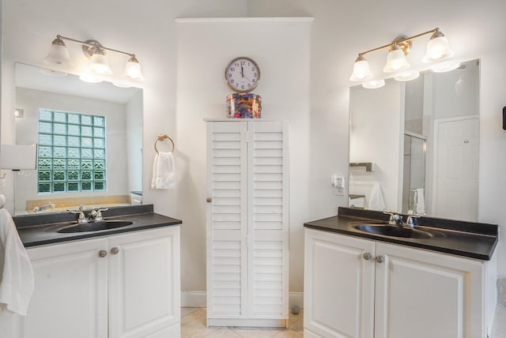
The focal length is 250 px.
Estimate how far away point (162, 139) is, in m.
2.178
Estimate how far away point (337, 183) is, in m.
2.125
